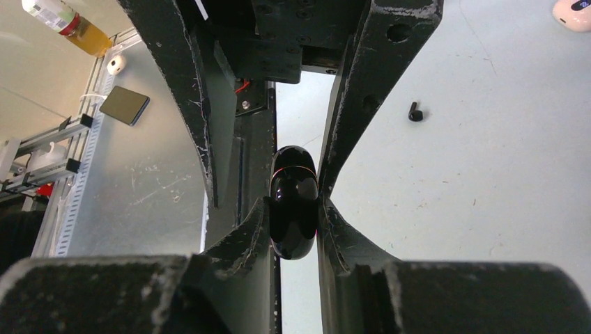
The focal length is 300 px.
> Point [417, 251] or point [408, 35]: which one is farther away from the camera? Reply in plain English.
Given point [417, 251] and point [408, 35], the farther one from the lens is point [417, 251].
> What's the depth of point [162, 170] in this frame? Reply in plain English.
Measured from the camera, point [162, 170] is 557 mm away.
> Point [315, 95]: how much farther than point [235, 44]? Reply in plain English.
The difference in camera distance, point [315, 95] minus point [235, 44], is 339 mm.
